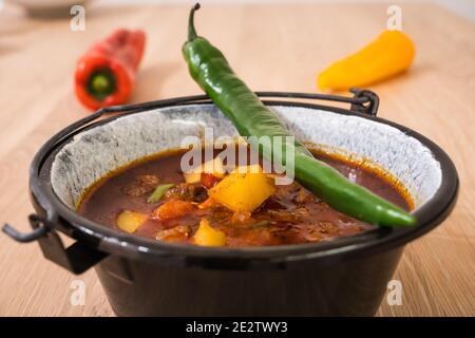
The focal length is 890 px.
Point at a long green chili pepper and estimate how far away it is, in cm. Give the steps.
Pixel: (272, 127)
Edge pixels: (184, 49), (412, 224)
Size in the image = √((412 - 184)² + (224 - 49)²) = 287 px
Actual size ≈ 13.9 cm
Distance from the camera = focal length × actual size / size in the image = 890 × 13.9 / 287 = 43.1 cm
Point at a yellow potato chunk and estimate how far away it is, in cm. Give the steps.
Pixel: (243, 189)
Edge pixels: (209, 195), (272, 182)
Size in the image = √((272 - 209)² + (195 - 182)²) = 64 px
Actual size ≈ 2.9 cm
Distance from the camera = focal length × actual size / size in the image = 890 × 2.9 / 64 = 40.3 cm
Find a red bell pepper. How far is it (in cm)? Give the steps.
Pixel: (109, 69)
Edge pixels: (84, 105), (137, 31)
Size in the image = √((137 - 84)² + (105 - 31)²) = 91 px
Actual size ≈ 7.2 cm
Distance from the camera = focal length × actual size / size in the image = 890 × 7.2 / 91 = 70.4 cm
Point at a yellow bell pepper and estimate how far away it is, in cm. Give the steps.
Pixel: (371, 62)
Edge pixels: (318, 86), (413, 43)
Size in the image = √((413 - 318)² + (86 - 43)²) = 104 px
Actual size ≈ 8.6 cm
Distance from the camera = focal length × actual size / size in the image = 890 × 8.6 / 104 = 73.6 cm
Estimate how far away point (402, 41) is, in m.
0.75
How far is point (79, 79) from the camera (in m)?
0.69
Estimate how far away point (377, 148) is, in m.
0.44
